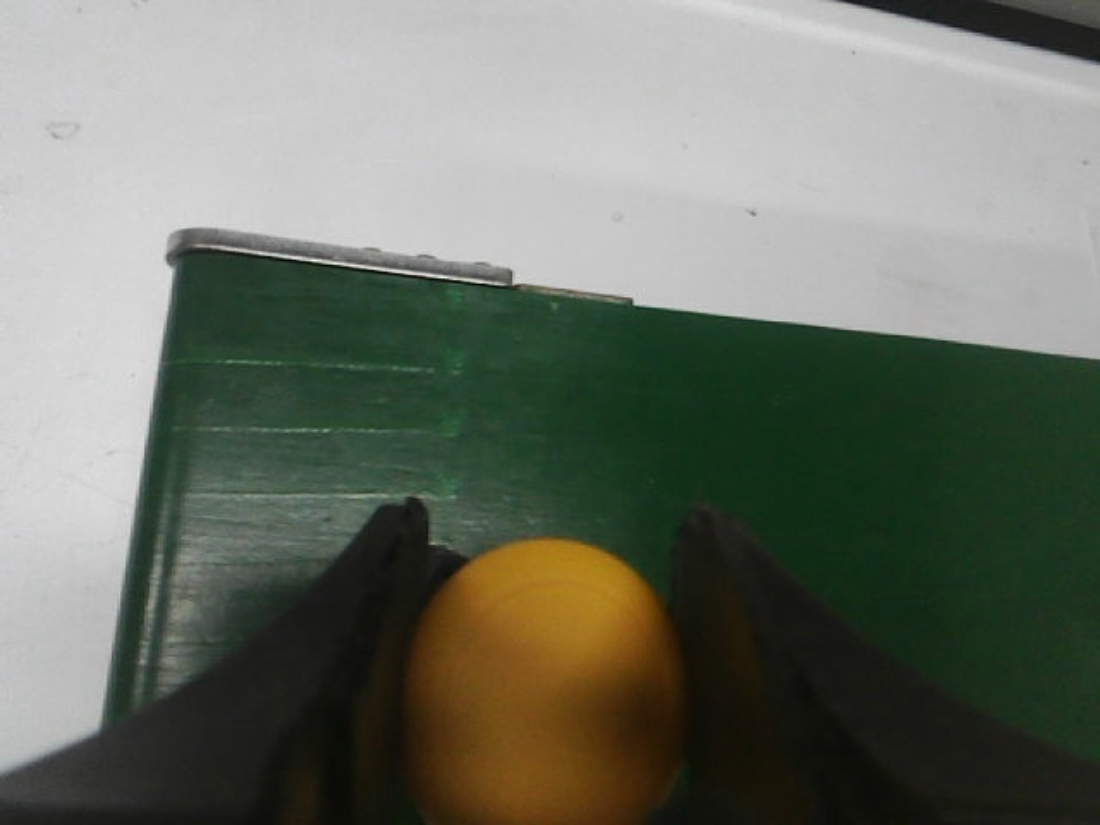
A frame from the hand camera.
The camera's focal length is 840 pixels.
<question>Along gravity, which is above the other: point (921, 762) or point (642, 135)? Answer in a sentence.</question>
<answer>Point (921, 762) is higher.</answer>
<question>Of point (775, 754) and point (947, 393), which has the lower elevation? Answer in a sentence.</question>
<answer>Point (947, 393) is lower.</answer>
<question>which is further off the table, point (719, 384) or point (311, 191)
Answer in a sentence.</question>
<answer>Point (719, 384) is higher.</answer>
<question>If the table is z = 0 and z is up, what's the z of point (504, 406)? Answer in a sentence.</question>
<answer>Its height is 0.070m.</answer>
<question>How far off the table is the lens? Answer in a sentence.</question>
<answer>It's 0.264m up.</answer>
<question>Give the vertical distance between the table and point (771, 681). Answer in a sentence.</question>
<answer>Its height is 0.182m.</answer>
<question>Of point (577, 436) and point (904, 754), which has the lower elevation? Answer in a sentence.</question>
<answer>It's point (577, 436).</answer>
